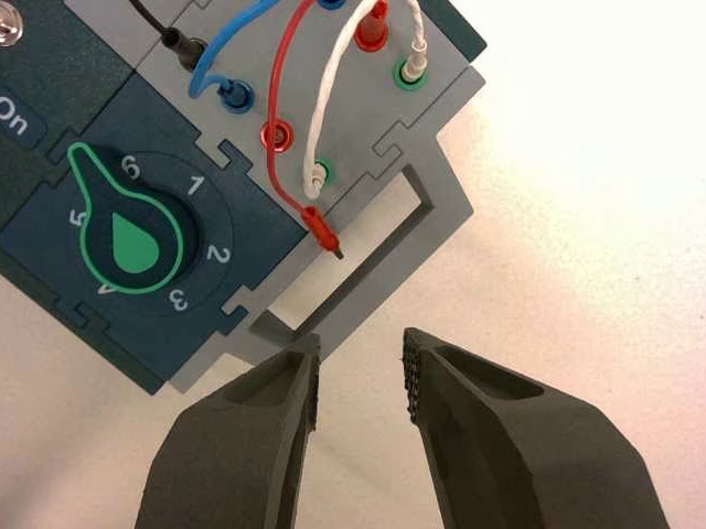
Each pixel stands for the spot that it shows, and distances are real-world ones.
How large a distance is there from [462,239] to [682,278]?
15.0cm

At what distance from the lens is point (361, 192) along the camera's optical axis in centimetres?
20.6

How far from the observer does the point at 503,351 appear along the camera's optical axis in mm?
319

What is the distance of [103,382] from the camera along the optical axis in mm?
310

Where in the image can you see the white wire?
(331,78)

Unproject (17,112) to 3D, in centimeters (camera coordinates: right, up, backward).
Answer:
(-14.2, 6.4, -19.1)

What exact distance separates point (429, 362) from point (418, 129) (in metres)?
0.120

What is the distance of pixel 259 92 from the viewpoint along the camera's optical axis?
0.195 metres

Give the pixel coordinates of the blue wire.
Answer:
[254,12]

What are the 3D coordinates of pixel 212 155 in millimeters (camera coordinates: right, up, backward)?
(-60, 47, -199)

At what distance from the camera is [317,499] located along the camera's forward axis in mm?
337

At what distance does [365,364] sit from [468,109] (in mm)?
175

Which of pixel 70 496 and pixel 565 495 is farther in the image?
pixel 70 496

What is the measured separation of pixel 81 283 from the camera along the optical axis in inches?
8.16

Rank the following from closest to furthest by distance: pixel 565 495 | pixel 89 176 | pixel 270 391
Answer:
pixel 565 495
pixel 270 391
pixel 89 176

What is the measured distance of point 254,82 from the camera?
0.194 meters

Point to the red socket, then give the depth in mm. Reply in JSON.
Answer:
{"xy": [277, 135], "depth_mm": 197}

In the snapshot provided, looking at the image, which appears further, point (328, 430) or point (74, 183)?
point (328, 430)

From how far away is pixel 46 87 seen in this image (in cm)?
19.0

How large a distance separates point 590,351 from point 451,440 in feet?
0.837

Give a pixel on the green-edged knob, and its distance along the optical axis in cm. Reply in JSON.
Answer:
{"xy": [136, 238], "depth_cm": 18.4}
